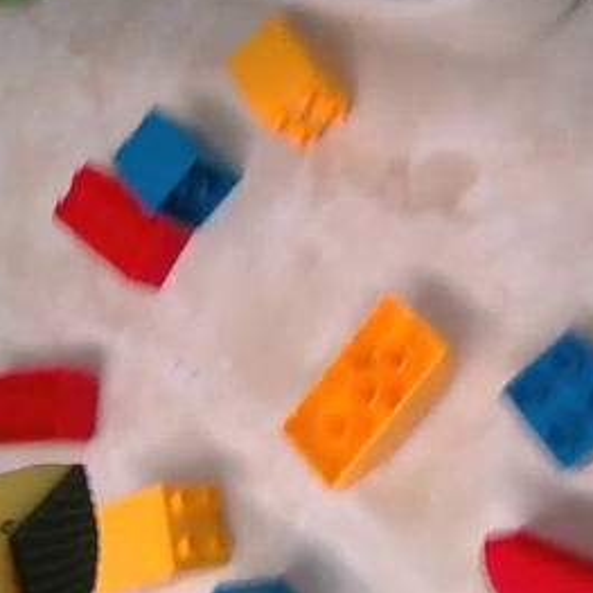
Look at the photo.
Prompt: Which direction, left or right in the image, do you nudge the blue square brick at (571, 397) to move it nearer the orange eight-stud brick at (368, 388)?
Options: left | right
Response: left

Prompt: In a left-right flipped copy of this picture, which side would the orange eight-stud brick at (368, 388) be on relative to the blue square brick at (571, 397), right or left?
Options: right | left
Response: right

